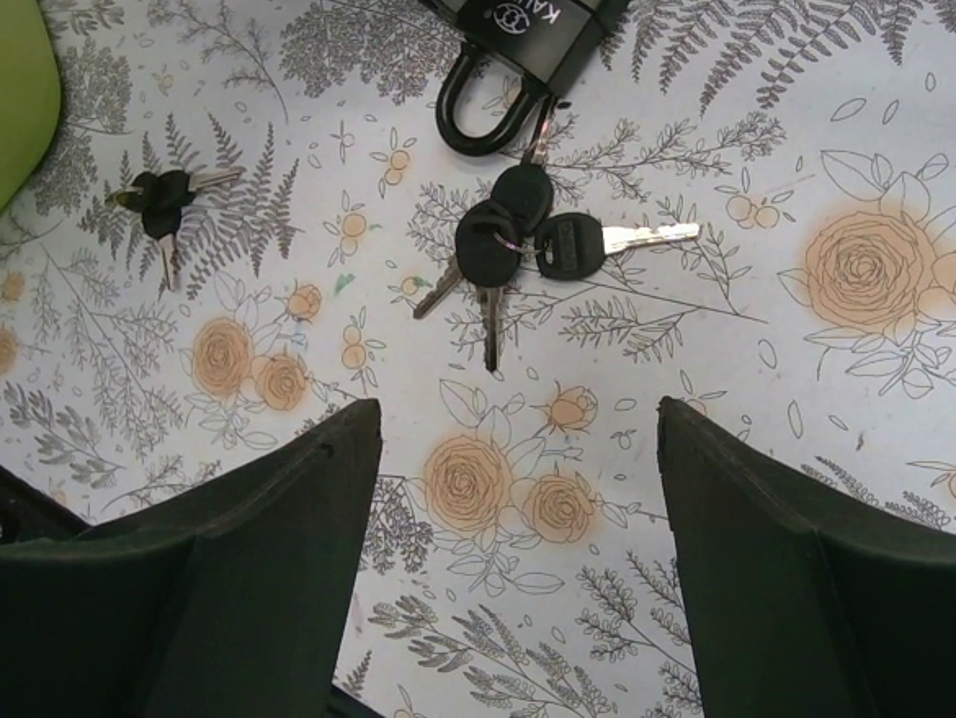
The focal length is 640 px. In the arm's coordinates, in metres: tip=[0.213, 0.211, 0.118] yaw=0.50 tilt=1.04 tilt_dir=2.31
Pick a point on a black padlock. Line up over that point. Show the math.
Black padlock: pixel (536, 12)
Going straight down, the gripper lands at: (623, 412)
Error right in the picture ≈ -0.023 m
Error up in the picture ≈ 0.152 m
Picture right, in the arm's axes = (cos(yaw), sin(yaw)) = (cos(0.50), sin(0.50)) = (0.878, 0.479)
Picture up, in the arm's axes = (-sin(yaw), cos(yaw)) = (-0.479, 0.878)
Move = error right * picture right + error up * picture up = -0.023 * (0.878, 0.479) + 0.152 * (-0.479, 0.878) = (-0.093, 0.122) m
New position = tip + move = (0.213, 0.211) + (-0.093, 0.122) = (0.120, 0.333) m
Length of the move = sqrt((-0.093)^2 + 0.122^2) = 0.153 m
Lined up before the move (within 0.02 m)? 0.153 >= 0.02, so no
